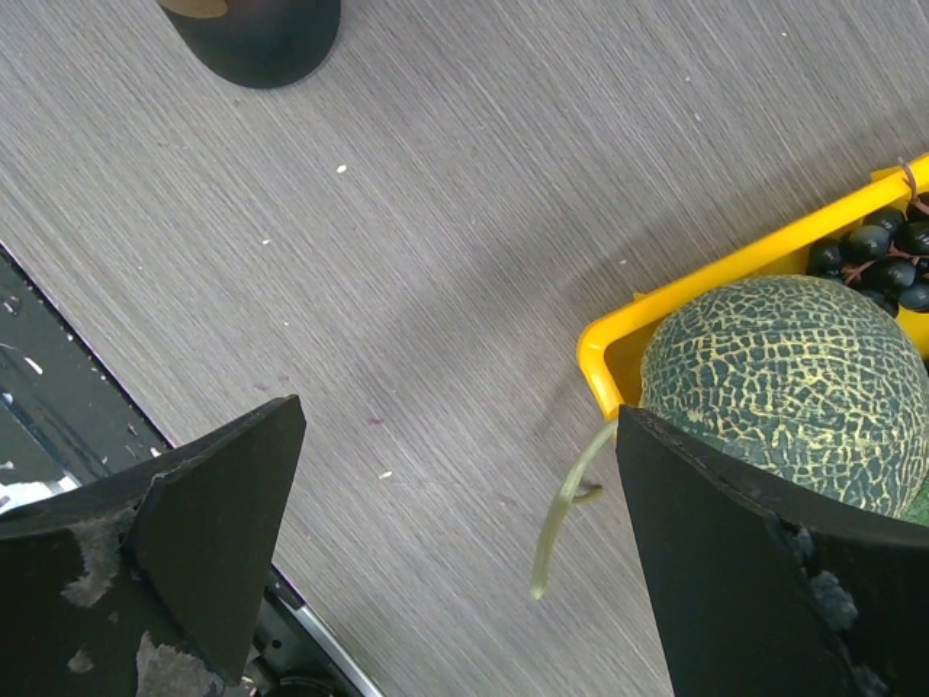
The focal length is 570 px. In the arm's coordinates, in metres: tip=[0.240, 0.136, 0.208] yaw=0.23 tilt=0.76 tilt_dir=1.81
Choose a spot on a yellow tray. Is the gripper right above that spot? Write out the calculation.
Yellow tray: pixel (617, 327)
Going straight down, the gripper lands at: (463, 342)
Gap right in the image ≈ 0.076 m
Gap up in the image ≈ 0.014 m
Image right, in the arm's axes = (cos(yaw), sin(yaw)) = (cos(0.23), sin(0.23)) = (0.974, 0.228)
Image up, in the arm's axes = (-sin(yaw), cos(yaw)) = (-0.228, 0.974)
Move = gap right × image right + gap up × image up = 0.076 × (0.974, 0.228) + 0.014 × (-0.228, 0.974) = (0.071, 0.031) m
New position = tip + move = (0.240, 0.136) + (0.071, 0.031) = (0.311, 0.167) m
Length of the move = √(0.071² + 0.031²) = 0.077 m
Lined up (within 0.02 m)? 0.077 ≥ 0.02, so no
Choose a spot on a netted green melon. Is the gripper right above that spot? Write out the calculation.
Netted green melon: pixel (786, 371)
Going straight down, the gripper lands at: (463, 342)
Gap right in the image ≈ 0.117 m
Gap up in the image ≈ 0.004 m
Image right, in the arm's axes = (cos(yaw), sin(yaw)) = (cos(0.23), sin(0.23)) = (0.974, 0.228)
Image up, in the arm's axes = (-sin(yaw), cos(yaw)) = (-0.228, 0.974)
Move = gap right × image right + gap up × image up = 0.117 × (0.974, 0.228) + 0.004 × (-0.228, 0.974) = (0.113, 0.031) m
New position = tip + move = (0.240, 0.136) + (0.113, 0.031) = (0.353, 0.167) m
Length of the move = √(0.113² + 0.031²) = 0.117 m
Lined up (within 0.02 m)? 0.117 ≥ 0.02, so no
